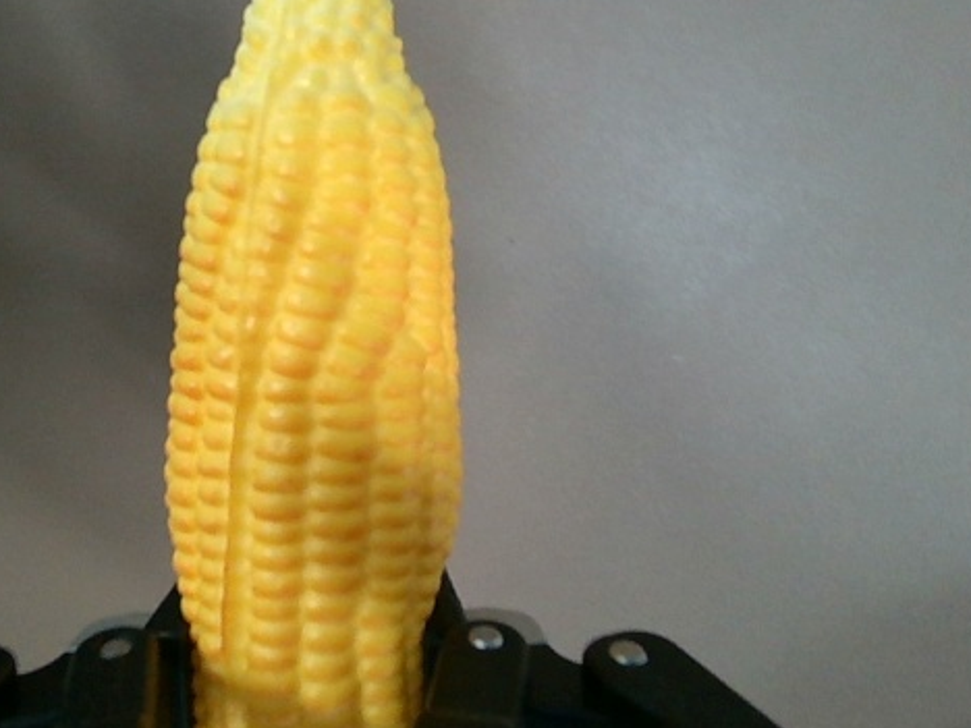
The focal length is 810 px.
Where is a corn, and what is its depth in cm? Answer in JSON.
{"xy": [316, 422], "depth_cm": 10.1}
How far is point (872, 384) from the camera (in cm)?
30.6
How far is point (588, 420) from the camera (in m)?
0.321
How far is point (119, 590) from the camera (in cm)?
36.4
